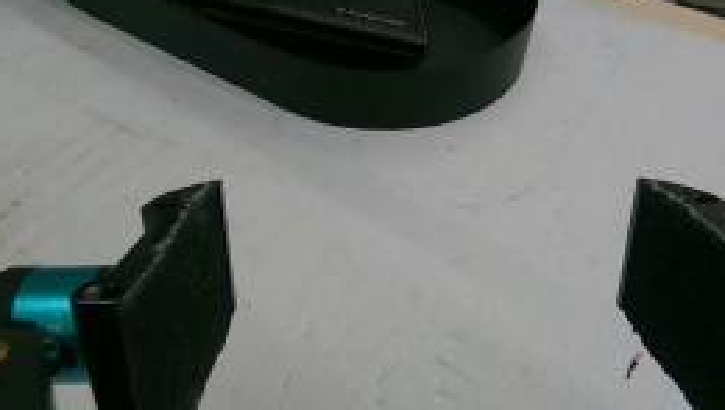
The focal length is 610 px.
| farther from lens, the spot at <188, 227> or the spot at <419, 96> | spot at <419, 96> |
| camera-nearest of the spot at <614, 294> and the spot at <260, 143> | spot at <614, 294> |
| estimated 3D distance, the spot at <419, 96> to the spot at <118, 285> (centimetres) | 20 |
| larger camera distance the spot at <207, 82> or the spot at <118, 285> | spot at <207, 82> |
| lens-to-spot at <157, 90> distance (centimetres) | 29 |
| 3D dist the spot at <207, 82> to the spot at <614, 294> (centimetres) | 20 |
